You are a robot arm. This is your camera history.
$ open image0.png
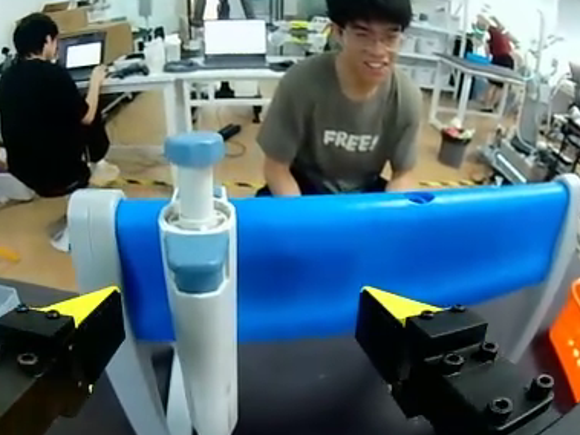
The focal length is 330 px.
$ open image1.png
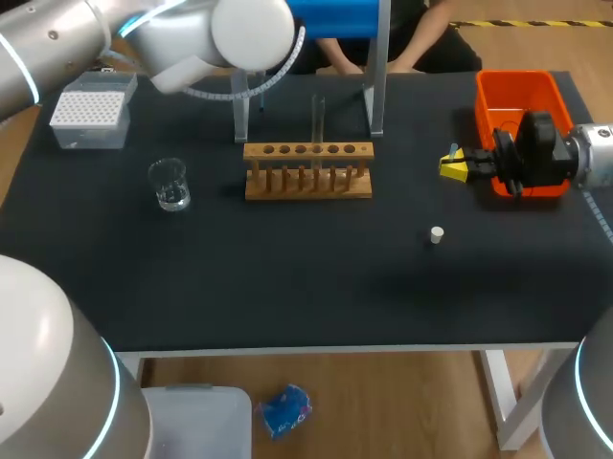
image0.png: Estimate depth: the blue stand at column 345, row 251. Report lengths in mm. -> 135 millimeters
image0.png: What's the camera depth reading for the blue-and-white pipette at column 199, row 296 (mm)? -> 96 millimeters
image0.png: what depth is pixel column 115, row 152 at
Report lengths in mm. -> 2223 millimeters
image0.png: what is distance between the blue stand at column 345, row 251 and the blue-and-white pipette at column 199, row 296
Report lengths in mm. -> 64 millimeters
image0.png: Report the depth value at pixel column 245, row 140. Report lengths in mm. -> 2538 millimeters
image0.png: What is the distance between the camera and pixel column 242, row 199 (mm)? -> 133 millimeters
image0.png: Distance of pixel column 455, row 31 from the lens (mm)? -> 3677 millimeters
